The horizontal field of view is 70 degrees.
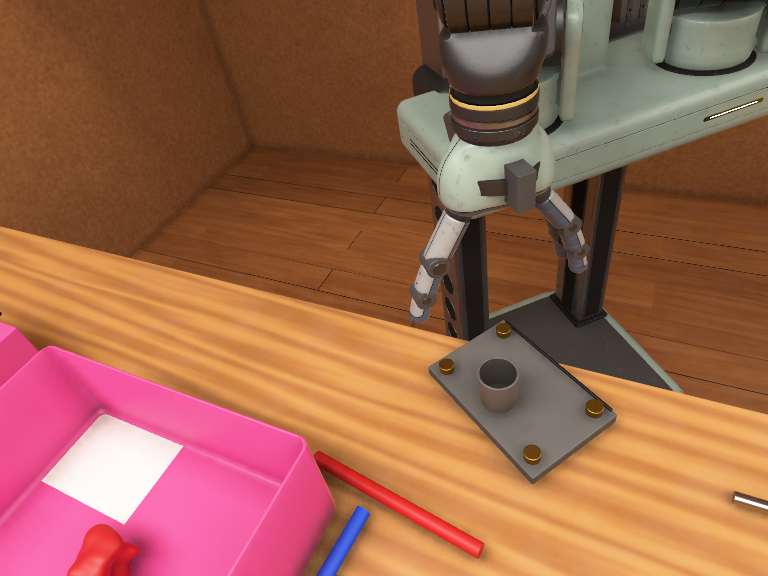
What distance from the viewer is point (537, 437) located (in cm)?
57.7

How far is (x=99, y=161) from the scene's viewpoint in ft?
7.645

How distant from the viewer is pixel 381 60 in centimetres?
245.0

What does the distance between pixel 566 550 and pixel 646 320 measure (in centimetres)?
151.8

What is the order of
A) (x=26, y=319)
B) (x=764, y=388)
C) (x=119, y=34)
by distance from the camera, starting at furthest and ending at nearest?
1. (x=119, y=34)
2. (x=764, y=388)
3. (x=26, y=319)

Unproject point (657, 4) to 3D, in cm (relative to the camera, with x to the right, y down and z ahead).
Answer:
(40.9, -42.4, 82.1)

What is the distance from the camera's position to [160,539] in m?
0.572

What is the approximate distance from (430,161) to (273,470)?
20.15 inches

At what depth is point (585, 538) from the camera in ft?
1.680

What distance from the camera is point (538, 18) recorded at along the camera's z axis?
32.1 cm

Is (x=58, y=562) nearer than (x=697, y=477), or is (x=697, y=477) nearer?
(x=697, y=477)

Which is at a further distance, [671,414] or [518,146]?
[671,414]

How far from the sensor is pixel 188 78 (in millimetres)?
2668

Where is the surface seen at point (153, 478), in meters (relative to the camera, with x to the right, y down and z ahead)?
(-0.263, 0.217, 0.625)

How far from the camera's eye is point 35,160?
6.858 ft

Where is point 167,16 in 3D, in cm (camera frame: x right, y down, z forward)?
(-98.4, -123.4, 249.2)

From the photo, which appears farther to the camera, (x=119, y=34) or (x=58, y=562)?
(x=119, y=34)

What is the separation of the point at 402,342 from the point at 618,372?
0.916 meters

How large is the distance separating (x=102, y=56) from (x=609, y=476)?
247.0 centimetres

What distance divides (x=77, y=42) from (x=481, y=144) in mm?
2347

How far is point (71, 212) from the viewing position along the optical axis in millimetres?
2262

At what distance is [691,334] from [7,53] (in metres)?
2.523

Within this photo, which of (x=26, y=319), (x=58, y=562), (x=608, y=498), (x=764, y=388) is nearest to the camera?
(x=608, y=498)
